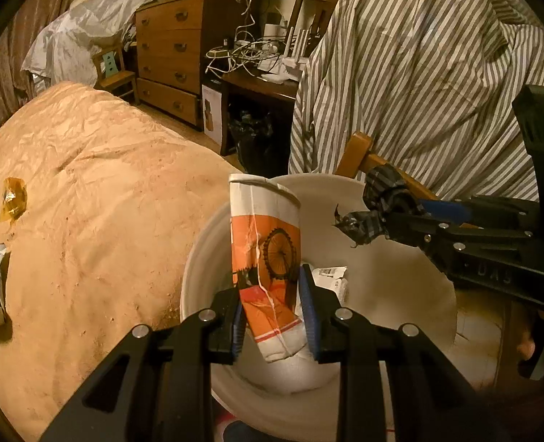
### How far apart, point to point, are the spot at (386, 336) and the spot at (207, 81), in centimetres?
115 centimetres.

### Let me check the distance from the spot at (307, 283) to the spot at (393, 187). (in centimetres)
10 centimetres.

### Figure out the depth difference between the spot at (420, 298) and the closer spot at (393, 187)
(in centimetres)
6 centimetres.

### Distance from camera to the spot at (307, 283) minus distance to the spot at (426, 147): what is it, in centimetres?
-39 centimetres.

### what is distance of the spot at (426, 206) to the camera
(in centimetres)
15 centimetres.

